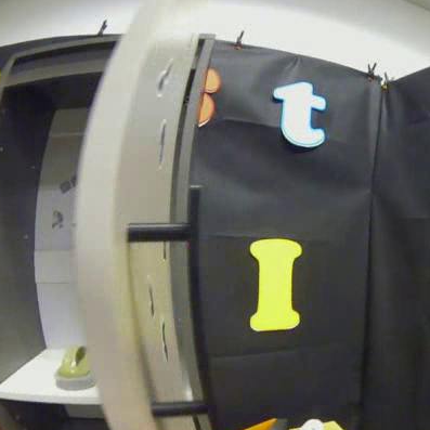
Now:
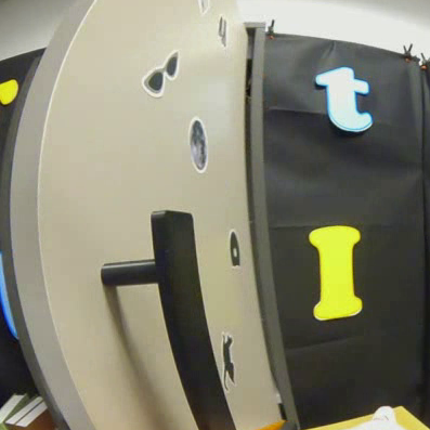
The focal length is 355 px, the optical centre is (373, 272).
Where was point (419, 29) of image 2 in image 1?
[389, 47]
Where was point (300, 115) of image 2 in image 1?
[254, 127]
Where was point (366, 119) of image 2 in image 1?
[319, 135]
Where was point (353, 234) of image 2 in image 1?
[295, 248]
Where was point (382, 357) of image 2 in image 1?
[318, 372]
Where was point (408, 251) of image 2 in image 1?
[350, 268]
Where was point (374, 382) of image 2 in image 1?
[307, 396]
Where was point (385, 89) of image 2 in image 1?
[342, 106]
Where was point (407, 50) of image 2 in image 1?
[371, 68]
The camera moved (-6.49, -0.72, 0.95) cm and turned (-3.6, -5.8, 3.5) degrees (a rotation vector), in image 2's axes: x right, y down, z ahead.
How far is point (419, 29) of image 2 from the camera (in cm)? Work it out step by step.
In image 1: (389, 47)
Lens distortion: too large to triangulate
Depth ~ 97.1 cm
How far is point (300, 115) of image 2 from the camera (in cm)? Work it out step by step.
In image 1: (254, 127)
Lens distortion: too large to triangulate
Depth ~ 80.2 cm
